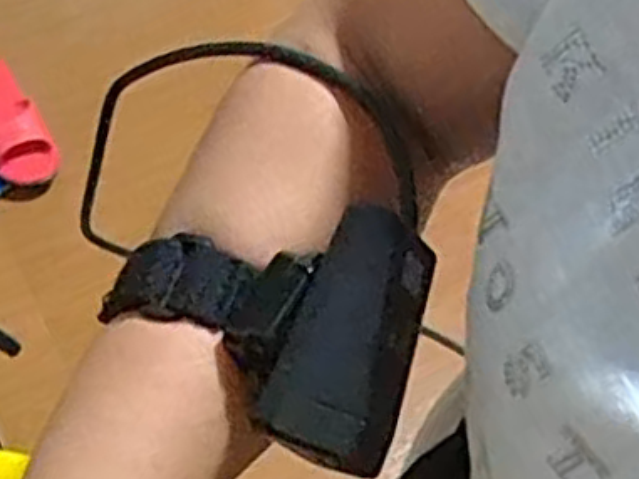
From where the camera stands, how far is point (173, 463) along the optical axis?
277 mm

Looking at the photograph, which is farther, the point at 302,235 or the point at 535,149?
the point at 302,235

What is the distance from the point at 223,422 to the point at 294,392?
2.9cm

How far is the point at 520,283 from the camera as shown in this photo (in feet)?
0.778

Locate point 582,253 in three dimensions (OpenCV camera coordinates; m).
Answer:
(0.058, 0.003, 0.223)

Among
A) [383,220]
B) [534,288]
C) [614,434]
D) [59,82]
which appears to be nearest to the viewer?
[614,434]

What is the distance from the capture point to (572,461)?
22.2 centimetres

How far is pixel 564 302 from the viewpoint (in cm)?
22.4

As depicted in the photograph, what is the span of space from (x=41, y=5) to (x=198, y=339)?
4.917ft

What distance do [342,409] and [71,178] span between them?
1.220m

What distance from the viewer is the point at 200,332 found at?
0.941 feet

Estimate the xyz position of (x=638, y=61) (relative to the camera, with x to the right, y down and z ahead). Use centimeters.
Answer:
(7.0, -3.9, 22.3)

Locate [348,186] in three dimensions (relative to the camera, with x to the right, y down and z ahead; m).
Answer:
(0.009, -0.016, 0.305)

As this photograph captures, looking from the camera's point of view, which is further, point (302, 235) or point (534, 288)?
point (302, 235)

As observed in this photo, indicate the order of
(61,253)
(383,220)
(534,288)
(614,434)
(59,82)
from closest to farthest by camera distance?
(614,434) → (534,288) → (383,220) → (61,253) → (59,82)

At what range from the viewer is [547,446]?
0.747 feet

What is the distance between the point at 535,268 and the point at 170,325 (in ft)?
0.359

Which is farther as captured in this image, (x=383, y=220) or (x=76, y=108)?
(x=76, y=108)

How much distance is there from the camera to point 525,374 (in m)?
0.232

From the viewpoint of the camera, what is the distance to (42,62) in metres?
1.633

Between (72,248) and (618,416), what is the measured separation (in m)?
1.235

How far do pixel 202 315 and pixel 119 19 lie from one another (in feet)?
4.995

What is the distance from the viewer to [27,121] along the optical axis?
142.2 cm
